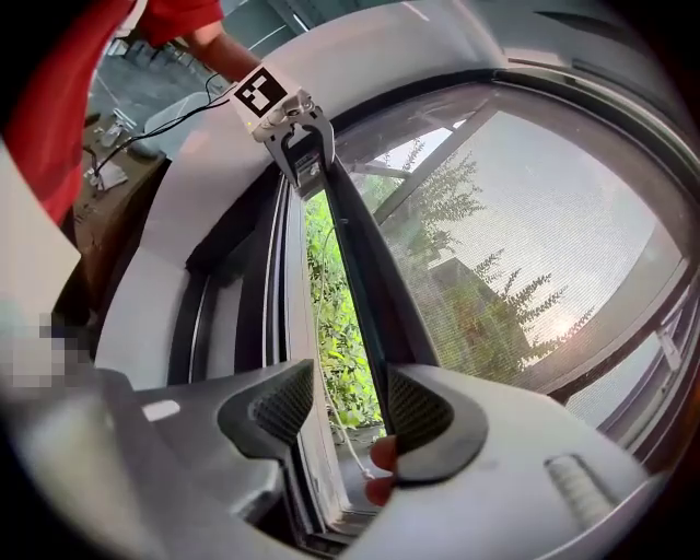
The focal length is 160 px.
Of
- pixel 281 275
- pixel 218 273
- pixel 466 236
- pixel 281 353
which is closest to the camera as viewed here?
pixel 281 353

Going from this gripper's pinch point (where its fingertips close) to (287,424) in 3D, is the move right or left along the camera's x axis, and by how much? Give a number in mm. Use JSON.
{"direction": "left", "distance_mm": 24}

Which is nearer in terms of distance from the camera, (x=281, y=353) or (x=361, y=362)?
(x=281, y=353)

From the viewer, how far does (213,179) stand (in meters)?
0.386

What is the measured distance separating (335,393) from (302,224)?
46.5 centimetres

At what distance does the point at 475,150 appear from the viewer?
34.9 cm

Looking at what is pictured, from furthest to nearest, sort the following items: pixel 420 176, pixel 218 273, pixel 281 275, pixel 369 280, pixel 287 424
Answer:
pixel 218 273 > pixel 420 176 > pixel 281 275 > pixel 369 280 > pixel 287 424

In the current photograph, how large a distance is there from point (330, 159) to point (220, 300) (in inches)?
31.01

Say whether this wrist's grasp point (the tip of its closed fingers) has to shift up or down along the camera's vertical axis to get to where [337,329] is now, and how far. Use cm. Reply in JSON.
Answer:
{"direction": "down", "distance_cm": 11.3}

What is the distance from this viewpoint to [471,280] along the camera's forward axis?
0.331 m

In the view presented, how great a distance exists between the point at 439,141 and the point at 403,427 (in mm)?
682

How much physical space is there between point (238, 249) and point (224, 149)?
0.385m

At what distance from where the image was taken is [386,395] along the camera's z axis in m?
0.090

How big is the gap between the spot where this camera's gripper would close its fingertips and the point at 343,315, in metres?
0.510

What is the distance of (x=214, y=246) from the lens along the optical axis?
57.1 cm

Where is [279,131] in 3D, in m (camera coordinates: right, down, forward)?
(-0.110, -0.238, 0.205)

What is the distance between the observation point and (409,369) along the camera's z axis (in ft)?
0.263

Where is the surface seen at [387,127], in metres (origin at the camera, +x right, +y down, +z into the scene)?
(0.110, -0.420, 0.357)

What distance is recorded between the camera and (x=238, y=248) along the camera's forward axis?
1.997 ft

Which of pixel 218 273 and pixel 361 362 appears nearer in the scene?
pixel 361 362

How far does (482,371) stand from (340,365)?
0.364 m

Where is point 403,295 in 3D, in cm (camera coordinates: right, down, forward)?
(3.7, 1.1, 10.8)

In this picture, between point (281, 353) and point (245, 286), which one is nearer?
point (281, 353)

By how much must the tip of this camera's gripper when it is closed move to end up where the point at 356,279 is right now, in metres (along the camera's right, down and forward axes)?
(0.013, -0.053, 0.019)

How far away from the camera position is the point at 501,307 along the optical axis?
27.2 cm

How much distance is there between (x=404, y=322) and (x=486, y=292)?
1.087 feet

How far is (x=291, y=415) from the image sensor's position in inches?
2.83
